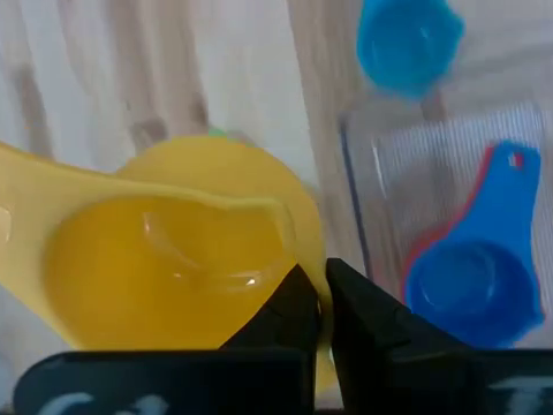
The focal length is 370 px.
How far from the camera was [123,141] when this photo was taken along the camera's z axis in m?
0.364

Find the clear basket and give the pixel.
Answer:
[455,138]

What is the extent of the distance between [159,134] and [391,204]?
0.721 ft

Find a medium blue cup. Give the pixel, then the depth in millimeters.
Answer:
(478, 277), 270 millimeters

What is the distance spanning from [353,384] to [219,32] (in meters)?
0.320

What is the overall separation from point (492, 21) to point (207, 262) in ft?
0.913

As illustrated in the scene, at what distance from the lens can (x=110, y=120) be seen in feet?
1.196

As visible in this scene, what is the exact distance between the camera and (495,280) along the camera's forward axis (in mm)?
261

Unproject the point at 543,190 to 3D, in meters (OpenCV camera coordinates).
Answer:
(0.202, -0.013, 0.274)

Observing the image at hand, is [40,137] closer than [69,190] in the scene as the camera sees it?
No

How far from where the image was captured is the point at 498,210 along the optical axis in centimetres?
23.1

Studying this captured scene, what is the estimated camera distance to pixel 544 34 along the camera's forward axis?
0.264 meters

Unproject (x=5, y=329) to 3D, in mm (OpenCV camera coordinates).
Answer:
(-314, 141, 433)

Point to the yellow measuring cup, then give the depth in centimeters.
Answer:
(168,259), 13.3 centimeters

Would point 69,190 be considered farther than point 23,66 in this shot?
No

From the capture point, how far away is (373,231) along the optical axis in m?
0.312

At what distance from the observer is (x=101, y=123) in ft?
1.206

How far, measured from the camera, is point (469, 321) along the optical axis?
264mm

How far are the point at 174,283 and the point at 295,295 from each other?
6.6cm

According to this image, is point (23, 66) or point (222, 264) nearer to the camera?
point (222, 264)
